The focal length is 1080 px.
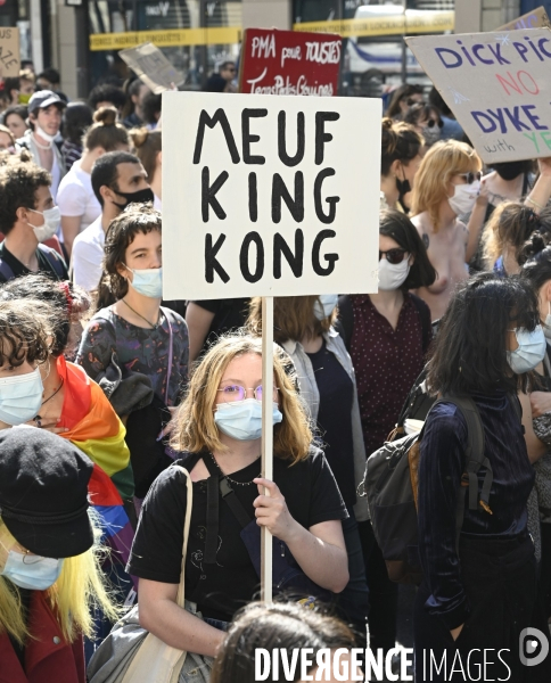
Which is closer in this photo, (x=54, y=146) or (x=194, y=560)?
(x=194, y=560)

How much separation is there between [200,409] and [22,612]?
0.74 m

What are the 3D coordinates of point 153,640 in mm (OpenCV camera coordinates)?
(-319, 779, 2828)

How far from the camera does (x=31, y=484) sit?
2.51m

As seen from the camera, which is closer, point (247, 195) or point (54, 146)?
point (247, 195)

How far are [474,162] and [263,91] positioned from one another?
147 centimetres

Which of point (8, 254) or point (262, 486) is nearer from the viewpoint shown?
point (262, 486)

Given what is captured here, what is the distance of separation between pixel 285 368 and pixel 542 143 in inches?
75.8

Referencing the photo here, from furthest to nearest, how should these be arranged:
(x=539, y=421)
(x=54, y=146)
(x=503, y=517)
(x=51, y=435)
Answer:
(x=54, y=146) → (x=539, y=421) → (x=503, y=517) → (x=51, y=435)

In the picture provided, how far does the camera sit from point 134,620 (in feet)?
9.64

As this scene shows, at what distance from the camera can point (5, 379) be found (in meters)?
3.20

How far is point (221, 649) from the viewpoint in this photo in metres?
1.96

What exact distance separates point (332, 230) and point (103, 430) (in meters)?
1.23

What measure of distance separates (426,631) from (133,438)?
4.69ft

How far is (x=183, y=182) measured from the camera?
2754mm

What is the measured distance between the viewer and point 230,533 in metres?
2.88

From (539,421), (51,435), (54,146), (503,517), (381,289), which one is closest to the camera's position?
(51,435)

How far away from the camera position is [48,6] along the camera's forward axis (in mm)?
19250

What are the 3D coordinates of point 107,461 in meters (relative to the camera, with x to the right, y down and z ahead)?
(-0.58, 0.41, 3.73)

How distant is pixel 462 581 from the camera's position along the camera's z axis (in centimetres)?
314

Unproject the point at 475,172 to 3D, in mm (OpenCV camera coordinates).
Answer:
(1166, -987, 6328)

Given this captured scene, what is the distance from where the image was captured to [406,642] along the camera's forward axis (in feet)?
16.1

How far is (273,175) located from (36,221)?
2.85 meters
